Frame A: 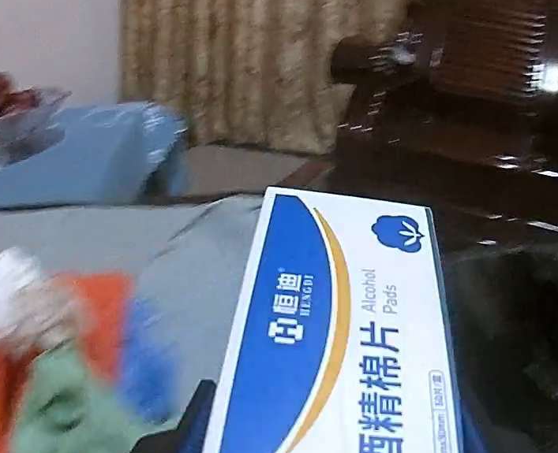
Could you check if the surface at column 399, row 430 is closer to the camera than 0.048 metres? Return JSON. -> {"result": false}
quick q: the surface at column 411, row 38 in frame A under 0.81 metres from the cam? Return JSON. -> {"result": false}
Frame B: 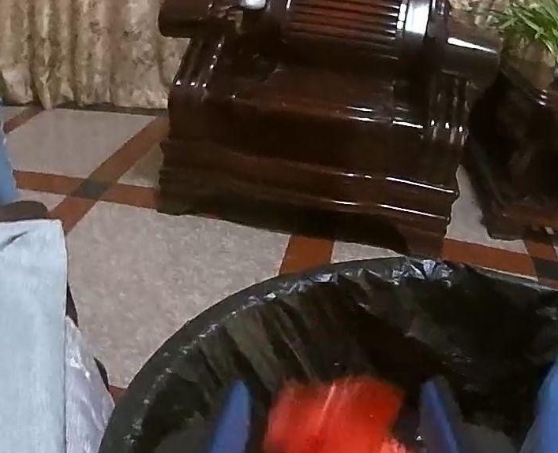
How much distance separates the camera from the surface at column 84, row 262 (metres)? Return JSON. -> {"result_m": 1.16}
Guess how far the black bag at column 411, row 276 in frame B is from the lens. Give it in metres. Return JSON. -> {"result_m": 0.34}
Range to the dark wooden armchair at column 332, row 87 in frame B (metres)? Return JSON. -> {"result_m": 1.38}
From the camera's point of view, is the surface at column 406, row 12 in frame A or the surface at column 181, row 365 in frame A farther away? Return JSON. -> {"result": "surface at column 406, row 12 in frame A"}
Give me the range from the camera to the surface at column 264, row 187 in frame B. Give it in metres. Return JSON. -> {"result_m": 1.27}
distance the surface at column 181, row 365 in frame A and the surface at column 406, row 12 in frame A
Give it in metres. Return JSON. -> {"result_m": 1.72}
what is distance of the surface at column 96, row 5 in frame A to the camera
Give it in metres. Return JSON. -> {"result_m": 2.24}
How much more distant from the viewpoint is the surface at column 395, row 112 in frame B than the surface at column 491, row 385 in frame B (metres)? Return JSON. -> {"result_m": 0.90}
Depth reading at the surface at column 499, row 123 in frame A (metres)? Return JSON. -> {"result_m": 1.63}
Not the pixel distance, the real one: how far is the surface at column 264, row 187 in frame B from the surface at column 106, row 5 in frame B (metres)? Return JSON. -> {"result_m": 1.31}
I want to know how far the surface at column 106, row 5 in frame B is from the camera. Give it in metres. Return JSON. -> {"result_m": 1.90}
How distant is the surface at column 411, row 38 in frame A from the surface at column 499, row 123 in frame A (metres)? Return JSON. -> {"result_m": 0.46}
